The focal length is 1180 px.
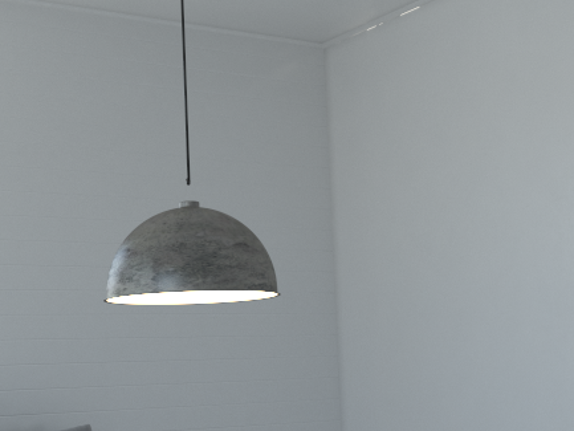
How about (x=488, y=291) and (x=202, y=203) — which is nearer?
(x=488, y=291)

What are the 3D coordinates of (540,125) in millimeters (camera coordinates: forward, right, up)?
(6710, 1428, 505)

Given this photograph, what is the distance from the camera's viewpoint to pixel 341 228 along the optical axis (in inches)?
324

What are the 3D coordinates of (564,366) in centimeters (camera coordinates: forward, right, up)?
(646, 153, -83)

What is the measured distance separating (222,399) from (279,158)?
172 cm

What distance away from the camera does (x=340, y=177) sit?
826 centimetres

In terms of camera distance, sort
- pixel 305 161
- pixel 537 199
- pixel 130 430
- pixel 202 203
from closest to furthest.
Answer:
pixel 537 199
pixel 130 430
pixel 202 203
pixel 305 161

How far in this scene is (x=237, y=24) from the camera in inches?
312

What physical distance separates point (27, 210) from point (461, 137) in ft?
8.77

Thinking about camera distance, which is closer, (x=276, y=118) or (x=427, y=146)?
(x=427, y=146)

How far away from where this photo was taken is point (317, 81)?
8428 millimetres

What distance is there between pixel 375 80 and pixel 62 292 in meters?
2.54

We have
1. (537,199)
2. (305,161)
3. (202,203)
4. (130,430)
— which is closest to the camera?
(537,199)

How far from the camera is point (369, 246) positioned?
795 centimetres

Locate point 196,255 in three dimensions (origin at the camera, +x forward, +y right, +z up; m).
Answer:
(3.73, -0.29, -0.13)

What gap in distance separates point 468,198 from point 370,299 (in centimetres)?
113

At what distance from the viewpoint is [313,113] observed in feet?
27.4

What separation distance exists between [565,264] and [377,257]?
166 cm

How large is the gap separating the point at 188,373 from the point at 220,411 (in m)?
0.34

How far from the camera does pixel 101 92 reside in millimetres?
7451

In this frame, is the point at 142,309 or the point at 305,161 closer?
the point at 142,309

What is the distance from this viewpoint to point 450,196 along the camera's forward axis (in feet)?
24.0

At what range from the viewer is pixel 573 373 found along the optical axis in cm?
640
